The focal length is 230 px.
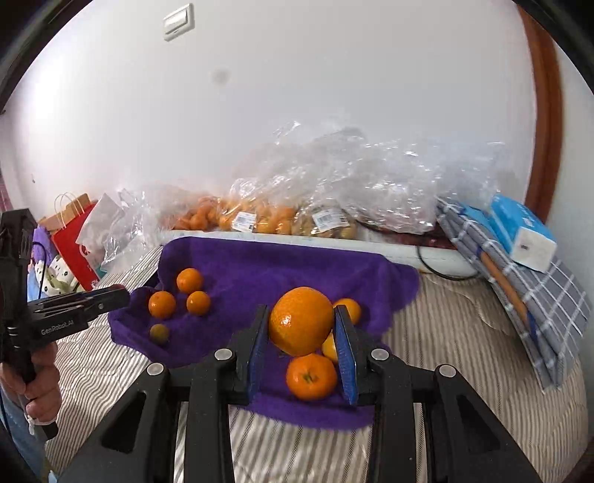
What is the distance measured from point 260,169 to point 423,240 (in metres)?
0.34

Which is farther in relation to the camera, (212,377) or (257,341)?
(257,341)

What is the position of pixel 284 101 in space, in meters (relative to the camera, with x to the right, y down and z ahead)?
(-0.033, -0.290, 0.371)

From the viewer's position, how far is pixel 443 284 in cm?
27.8

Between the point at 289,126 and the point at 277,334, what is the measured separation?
40.9 centimetres

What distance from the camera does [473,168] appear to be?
1.058ft

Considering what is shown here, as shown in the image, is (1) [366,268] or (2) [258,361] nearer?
(2) [258,361]

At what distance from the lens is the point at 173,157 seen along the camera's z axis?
482 mm

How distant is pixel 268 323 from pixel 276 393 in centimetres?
12.6

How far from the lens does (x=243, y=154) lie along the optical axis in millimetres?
449

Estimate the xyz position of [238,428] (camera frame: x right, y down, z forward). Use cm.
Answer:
(-5.9, 16.5, 16.2)

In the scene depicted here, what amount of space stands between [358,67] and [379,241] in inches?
12.63

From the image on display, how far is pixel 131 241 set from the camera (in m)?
0.35

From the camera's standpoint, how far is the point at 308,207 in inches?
15.70

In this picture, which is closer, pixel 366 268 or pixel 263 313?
pixel 263 313

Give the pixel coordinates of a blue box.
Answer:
[520, 237]

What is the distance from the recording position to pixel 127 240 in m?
0.35

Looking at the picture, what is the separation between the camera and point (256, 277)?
324 millimetres
